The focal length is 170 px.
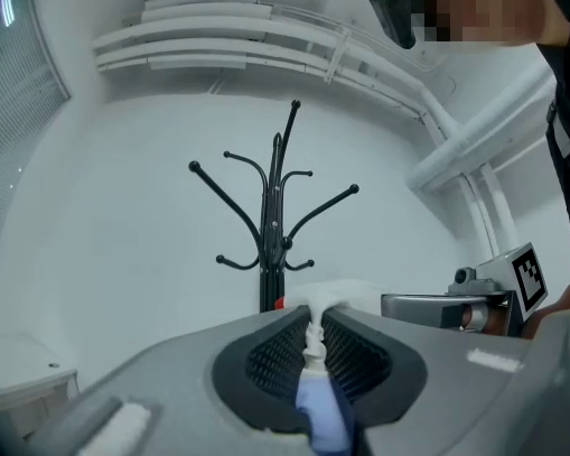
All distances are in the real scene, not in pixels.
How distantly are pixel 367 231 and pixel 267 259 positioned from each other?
0.744 meters

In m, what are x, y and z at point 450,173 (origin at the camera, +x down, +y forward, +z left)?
(-0.401, 0.840, -1.181)

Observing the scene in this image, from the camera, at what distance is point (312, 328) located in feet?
0.318

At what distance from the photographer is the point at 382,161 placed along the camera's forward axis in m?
1.125

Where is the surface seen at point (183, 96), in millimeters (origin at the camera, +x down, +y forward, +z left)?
(-1008, 1055, 839)

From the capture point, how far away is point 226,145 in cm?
94.9

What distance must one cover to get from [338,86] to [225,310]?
2.164 metres

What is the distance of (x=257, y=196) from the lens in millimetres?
865

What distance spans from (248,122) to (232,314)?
3.697ft

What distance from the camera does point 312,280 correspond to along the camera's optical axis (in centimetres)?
76.2

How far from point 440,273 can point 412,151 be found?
3.856 feet

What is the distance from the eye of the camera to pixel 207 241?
2.475 ft

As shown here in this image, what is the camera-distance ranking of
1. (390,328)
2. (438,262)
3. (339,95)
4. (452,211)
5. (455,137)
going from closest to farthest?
(390,328) < (455,137) < (438,262) < (452,211) < (339,95)

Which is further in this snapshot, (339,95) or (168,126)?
(339,95)

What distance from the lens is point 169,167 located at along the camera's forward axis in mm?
847

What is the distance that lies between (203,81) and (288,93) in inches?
30.02

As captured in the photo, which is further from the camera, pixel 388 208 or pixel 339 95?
pixel 339 95

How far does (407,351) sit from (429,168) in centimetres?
134.4

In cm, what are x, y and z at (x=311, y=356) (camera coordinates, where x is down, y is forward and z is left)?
(7.9, 8.8, -1.4)

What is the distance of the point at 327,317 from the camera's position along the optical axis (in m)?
0.094

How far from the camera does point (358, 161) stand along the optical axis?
1.072 metres

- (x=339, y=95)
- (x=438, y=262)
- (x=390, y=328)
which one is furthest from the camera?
(x=339, y=95)

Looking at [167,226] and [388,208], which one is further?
[388,208]
